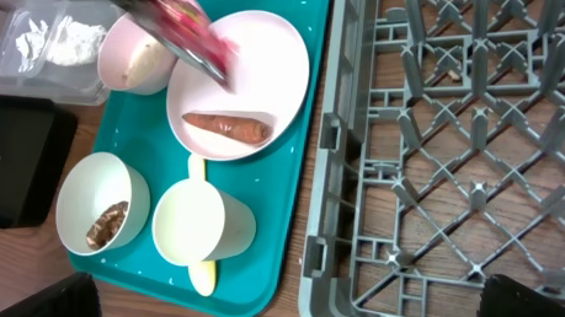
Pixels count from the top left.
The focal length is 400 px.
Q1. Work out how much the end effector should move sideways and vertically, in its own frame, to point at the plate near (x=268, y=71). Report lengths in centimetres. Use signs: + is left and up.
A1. 2.5, -4.1

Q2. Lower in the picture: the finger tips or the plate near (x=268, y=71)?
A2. the finger tips

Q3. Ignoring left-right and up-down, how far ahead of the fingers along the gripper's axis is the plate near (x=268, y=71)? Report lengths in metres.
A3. 0.388

